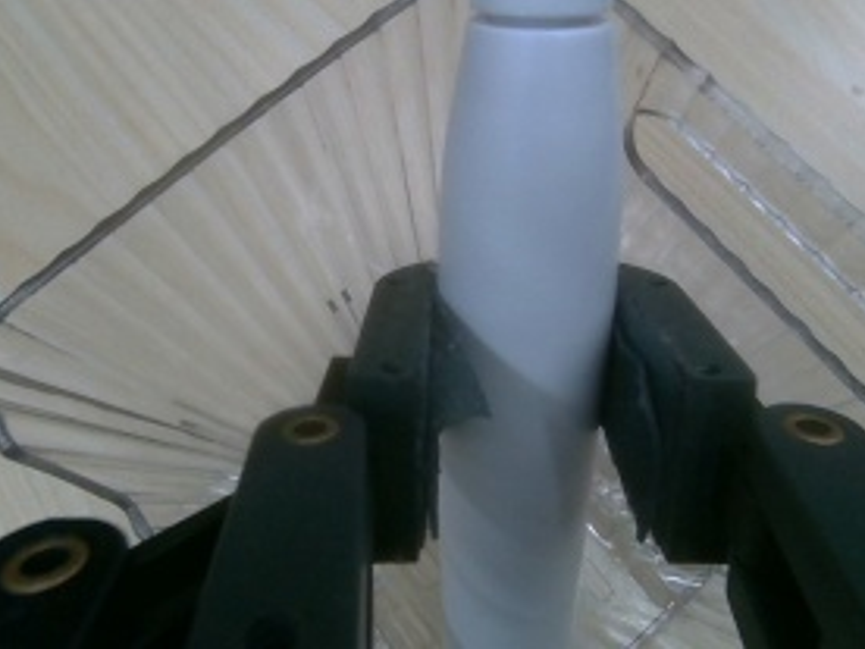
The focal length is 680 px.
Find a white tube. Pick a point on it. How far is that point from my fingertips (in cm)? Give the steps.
Where the fingertips would meet: pixel (509, 325), depth: about 11.2 cm
White tube: pixel (534, 164), depth: about 7.8 cm
Forward = object depth - fingertip depth = 7.8 - 11.2 = -3.4 cm
Right of the fingertips: about 0.0 cm
Down from the fingertips: about -2.1 cm
Straight-line distance = sqrt(forward^2 + right^2 + down^2) = sqrt((-3.4)^2 + 0.0^2 + (-2.1)^2) = 4.0 cm
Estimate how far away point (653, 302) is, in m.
0.091
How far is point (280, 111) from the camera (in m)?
0.208
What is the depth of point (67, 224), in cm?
19.8
